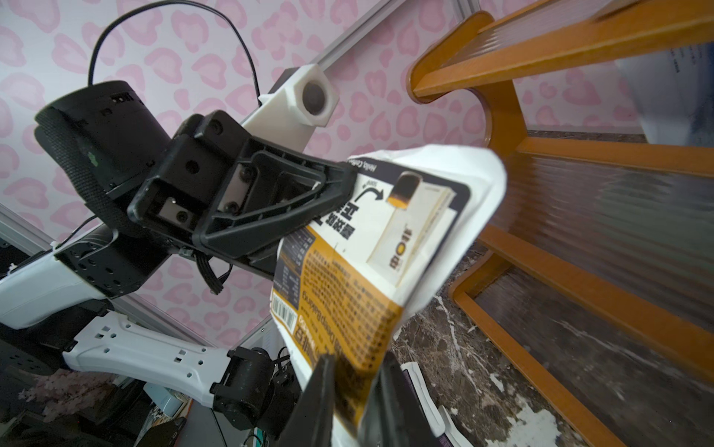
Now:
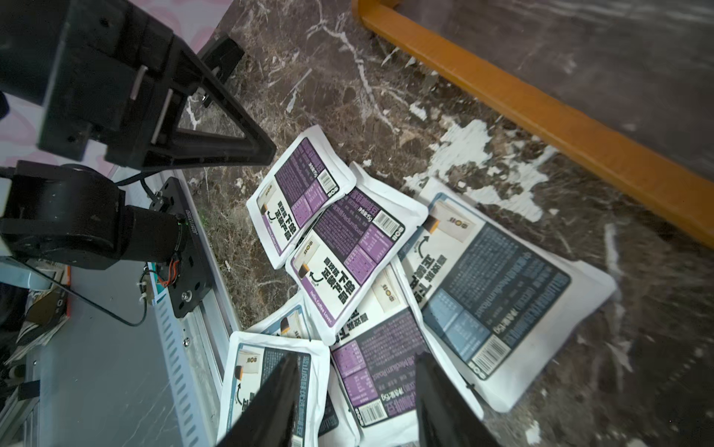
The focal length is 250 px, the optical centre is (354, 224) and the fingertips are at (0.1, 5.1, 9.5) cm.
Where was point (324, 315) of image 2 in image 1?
out of view
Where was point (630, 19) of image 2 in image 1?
[663, 373]
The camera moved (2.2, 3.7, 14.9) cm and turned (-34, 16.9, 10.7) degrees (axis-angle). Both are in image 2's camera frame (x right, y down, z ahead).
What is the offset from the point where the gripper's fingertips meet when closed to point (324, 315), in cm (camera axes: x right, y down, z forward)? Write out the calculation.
Match in image 1: out of view, so can't triangulate
Depth: about 20.2 cm
Right of the camera: about -2.4 cm
Down from the camera: about 6.9 cm
From the fingertips = (right, down, depth) - fingertips = (-2.4, 6.9, 20.2) - (0.1, 5.1, 9.5) = (-2.5, 1.8, 10.7) cm
Between the fingers? no
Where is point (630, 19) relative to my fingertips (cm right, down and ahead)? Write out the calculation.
Match in image 1: (663, 373)
Lens distortion: small, but non-square pixels can throw off triangulation
Depth: about 16.2 cm
Right of the camera: about 18.0 cm
Down from the camera: about -12.4 cm
From the fingertips = (right, down, depth) - fingertips = (18.0, -12.4, 16.2) - (0.1, 5.1, 9.5) = (17.9, -17.5, 6.7) cm
Between the fingers? no
